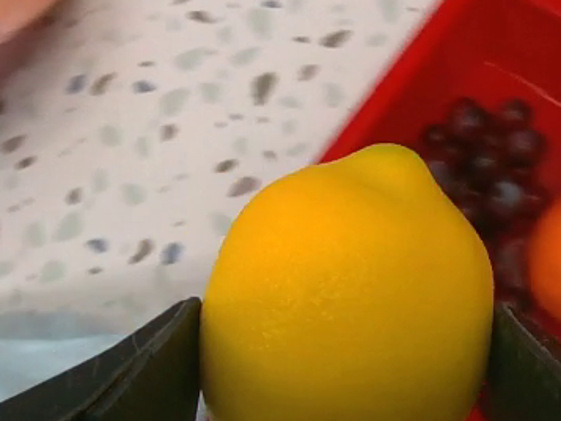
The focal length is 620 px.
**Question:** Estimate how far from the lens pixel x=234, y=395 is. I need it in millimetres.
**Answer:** 122 millimetres.

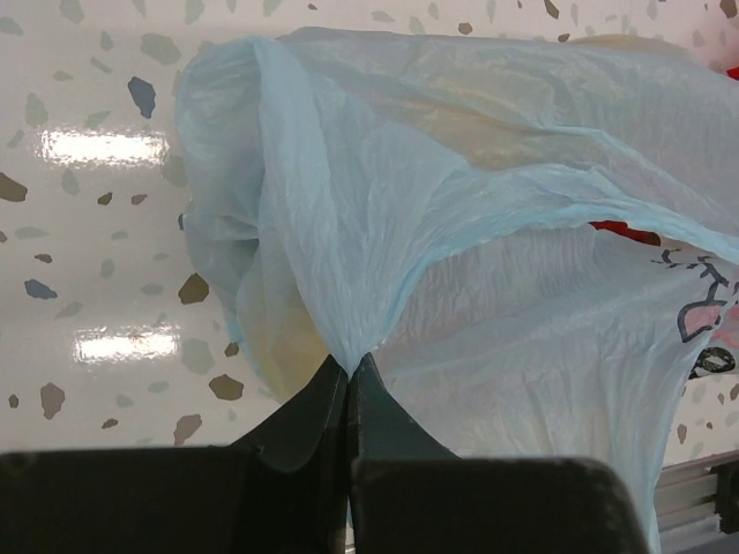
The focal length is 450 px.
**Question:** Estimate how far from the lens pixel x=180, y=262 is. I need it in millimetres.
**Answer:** 262 millimetres.

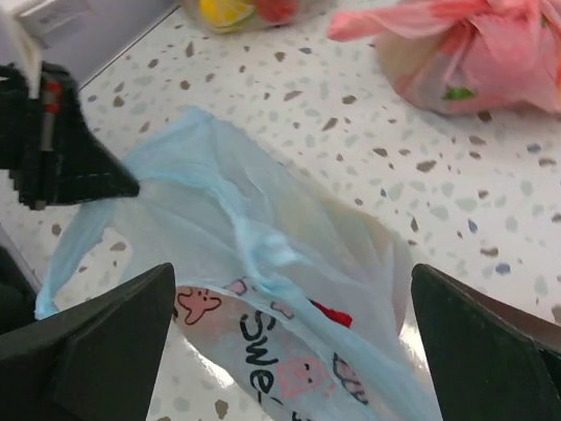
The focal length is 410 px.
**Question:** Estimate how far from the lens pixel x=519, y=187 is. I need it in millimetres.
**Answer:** 464 millimetres.

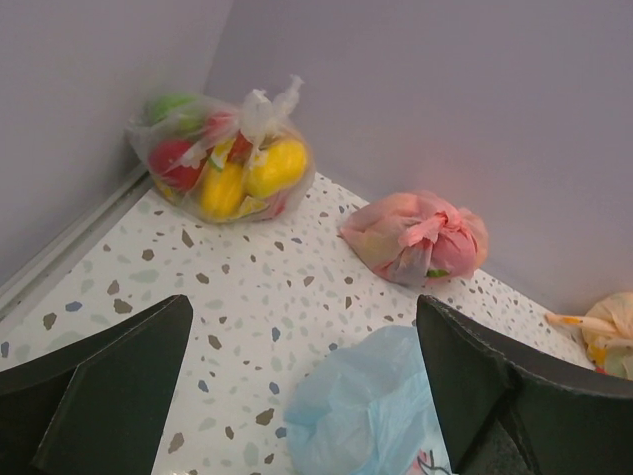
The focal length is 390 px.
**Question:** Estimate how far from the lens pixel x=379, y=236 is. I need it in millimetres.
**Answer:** 669 millimetres.

